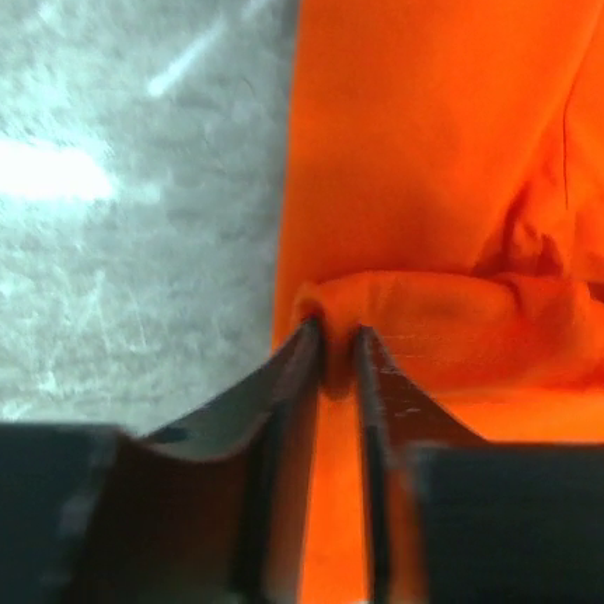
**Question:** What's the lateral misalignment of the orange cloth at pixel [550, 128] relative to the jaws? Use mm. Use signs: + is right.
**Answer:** +59

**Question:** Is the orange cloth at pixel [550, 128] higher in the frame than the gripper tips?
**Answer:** yes

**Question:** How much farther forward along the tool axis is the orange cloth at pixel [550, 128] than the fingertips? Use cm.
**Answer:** 4.9

